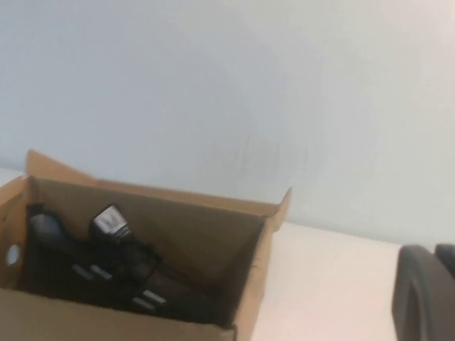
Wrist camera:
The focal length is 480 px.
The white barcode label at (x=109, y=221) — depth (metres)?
0.549 metres
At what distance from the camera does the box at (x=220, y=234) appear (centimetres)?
58.9 centimetres
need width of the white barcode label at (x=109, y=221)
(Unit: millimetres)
28 millimetres
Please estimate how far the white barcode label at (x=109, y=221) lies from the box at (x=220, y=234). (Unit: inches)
5.2 inches
